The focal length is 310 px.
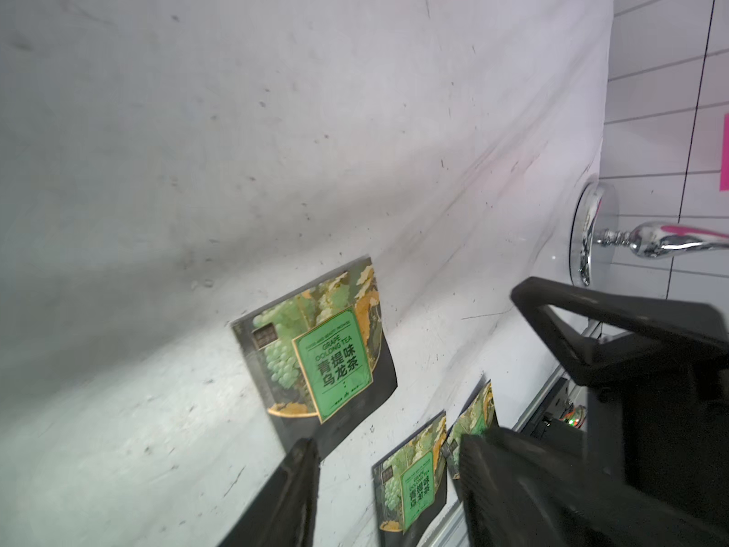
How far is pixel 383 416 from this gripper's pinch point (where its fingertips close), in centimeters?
11.8

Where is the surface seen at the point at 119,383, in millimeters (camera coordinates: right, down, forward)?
(-85, 36, 111)

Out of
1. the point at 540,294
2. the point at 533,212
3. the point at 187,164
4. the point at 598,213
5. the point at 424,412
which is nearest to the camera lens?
the point at 187,164

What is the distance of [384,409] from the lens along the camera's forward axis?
205 mm

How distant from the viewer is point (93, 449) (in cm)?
11.0

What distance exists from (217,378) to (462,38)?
0.236 meters

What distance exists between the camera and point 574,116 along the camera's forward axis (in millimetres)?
350

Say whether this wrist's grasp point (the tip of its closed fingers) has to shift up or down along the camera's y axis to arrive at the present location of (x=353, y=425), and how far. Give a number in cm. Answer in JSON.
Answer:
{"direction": "down", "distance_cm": 3.7}

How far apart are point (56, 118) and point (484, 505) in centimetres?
15.0

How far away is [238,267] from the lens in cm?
13.2

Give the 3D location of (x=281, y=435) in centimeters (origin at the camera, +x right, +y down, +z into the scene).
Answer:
(-4.1, 7.6, 15.7)

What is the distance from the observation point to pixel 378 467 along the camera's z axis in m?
0.209

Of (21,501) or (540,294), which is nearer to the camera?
(21,501)

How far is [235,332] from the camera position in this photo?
134 mm

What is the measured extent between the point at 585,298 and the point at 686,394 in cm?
4.9

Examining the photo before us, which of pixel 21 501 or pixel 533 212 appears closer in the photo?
pixel 21 501

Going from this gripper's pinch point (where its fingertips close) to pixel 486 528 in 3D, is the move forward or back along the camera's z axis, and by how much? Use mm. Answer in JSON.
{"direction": "back", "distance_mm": 25}

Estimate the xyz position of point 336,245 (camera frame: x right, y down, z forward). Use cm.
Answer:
(-1.4, -1.4, 16.1)

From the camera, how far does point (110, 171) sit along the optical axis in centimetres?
10.2

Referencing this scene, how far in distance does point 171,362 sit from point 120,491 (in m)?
0.045

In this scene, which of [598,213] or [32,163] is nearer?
[32,163]

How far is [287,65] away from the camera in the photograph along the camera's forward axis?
5.19 inches

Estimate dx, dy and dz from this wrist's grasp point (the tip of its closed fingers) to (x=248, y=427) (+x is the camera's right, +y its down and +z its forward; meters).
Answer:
(-0.059, 0.016, 0.049)

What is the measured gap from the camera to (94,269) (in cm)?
10.3

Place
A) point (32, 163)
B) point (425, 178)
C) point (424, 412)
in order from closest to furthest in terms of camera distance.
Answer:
1. point (32, 163)
2. point (425, 178)
3. point (424, 412)

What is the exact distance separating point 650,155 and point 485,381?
1.441 ft

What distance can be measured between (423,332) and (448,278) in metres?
0.043
